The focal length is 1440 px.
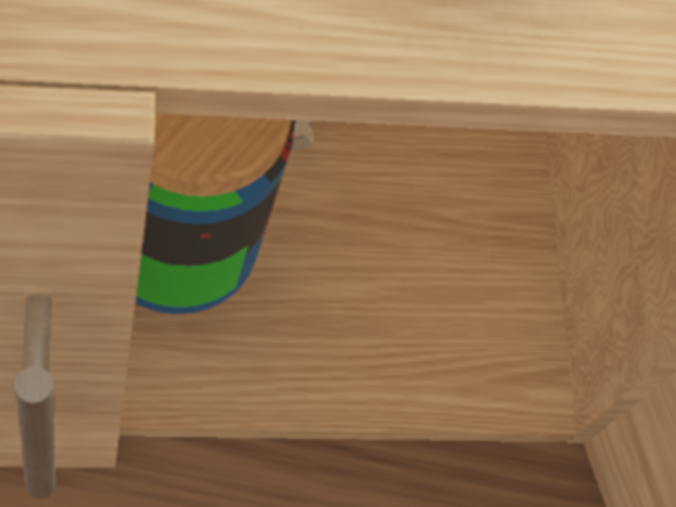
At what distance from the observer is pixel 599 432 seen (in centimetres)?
65.1

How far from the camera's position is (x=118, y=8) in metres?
0.352

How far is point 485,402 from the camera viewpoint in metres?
0.658

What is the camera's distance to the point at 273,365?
0.647m

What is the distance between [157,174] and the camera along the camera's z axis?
0.523 meters

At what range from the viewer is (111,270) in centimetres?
41.4

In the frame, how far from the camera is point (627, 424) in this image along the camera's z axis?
622 millimetres

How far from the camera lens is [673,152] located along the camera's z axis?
561mm
